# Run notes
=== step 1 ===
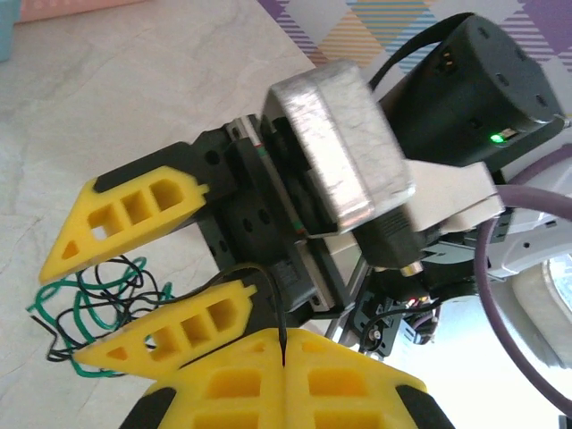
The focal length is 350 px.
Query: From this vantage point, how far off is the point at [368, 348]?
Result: about 16.3 inches
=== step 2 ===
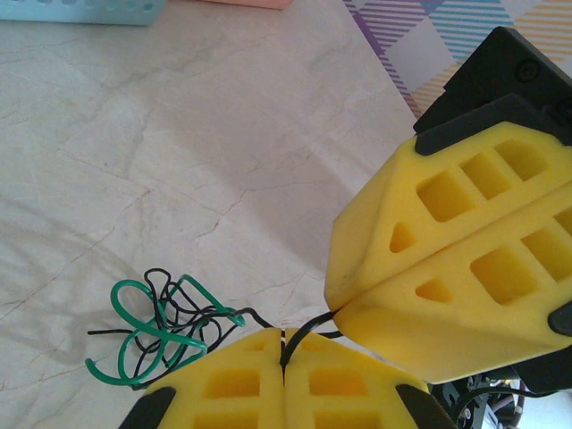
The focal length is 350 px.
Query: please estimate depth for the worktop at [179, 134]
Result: about 10.7 inches
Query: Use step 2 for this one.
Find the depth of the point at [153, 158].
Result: about 9.8 inches
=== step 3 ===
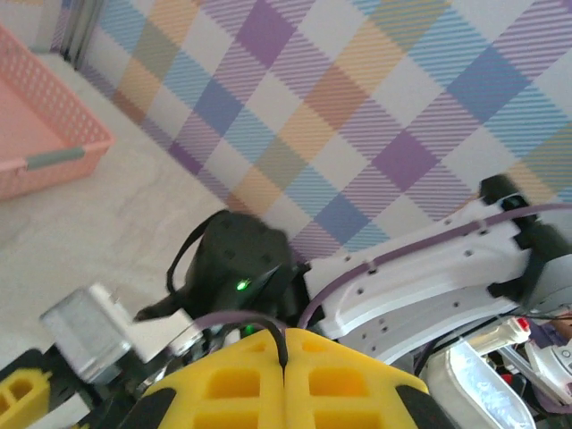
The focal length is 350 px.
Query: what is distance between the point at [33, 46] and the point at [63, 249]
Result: about 19.6 inches
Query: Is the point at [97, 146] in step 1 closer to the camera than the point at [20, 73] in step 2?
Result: no
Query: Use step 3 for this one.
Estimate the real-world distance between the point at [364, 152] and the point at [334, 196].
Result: about 4.4 inches
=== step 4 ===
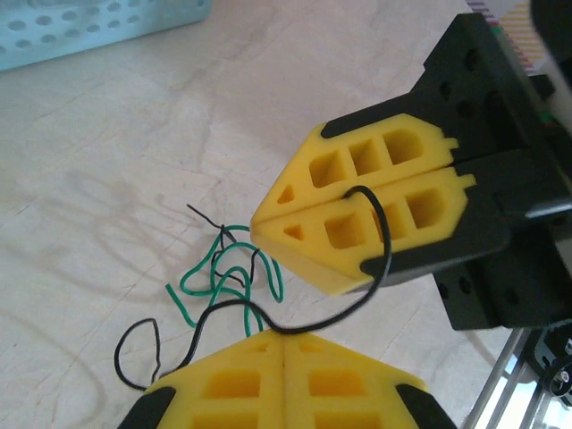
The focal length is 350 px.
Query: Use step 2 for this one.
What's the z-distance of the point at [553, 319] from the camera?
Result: about 2.5 inches
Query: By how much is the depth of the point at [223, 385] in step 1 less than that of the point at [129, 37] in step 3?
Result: 26.0 inches
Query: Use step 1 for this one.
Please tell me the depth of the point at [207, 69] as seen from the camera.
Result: about 17.5 inches
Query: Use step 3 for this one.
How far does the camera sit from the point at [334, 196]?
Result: about 28.6 inches
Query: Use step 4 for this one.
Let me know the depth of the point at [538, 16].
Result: about 3.4 inches
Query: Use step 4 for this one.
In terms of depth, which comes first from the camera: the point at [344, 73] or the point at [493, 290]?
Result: the point at [493, 290]
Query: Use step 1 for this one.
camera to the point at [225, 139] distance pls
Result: about 5.8 inches
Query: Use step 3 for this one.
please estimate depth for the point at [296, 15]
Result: about 24.1 inches
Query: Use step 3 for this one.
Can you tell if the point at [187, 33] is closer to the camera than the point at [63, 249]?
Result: no
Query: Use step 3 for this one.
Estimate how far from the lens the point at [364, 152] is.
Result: about 26.4 inches
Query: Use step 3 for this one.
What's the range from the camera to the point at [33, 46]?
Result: about 27.5 inches
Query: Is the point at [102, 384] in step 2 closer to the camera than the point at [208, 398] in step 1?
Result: no
